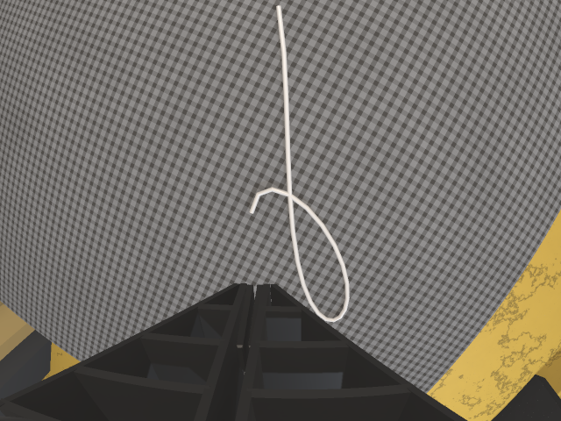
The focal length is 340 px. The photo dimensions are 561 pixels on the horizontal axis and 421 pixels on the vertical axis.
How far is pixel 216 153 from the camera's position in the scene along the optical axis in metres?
0.29

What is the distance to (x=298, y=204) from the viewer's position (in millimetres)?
294

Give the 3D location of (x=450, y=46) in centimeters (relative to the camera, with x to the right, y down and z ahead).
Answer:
(14.5, -14.1, 24.4)

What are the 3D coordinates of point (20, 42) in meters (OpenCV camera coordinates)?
(-0.296, -0.187, 0.275)

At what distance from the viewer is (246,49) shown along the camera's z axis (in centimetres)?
26.3

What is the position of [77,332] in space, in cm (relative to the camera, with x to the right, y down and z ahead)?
(-26.0, 15.4, 36.4)

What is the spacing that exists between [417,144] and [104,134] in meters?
0.29

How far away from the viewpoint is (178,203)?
304mm

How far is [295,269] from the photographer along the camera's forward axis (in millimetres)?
310

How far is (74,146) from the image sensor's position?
30.0cm

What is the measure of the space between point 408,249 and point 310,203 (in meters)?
0.10

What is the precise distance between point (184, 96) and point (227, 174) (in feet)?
0.26

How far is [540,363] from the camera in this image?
3.600 ft

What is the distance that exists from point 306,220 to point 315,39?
0.507 ft

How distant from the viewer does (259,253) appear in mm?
309

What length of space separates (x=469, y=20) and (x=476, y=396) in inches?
59.63

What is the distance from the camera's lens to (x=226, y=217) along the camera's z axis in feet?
1.00
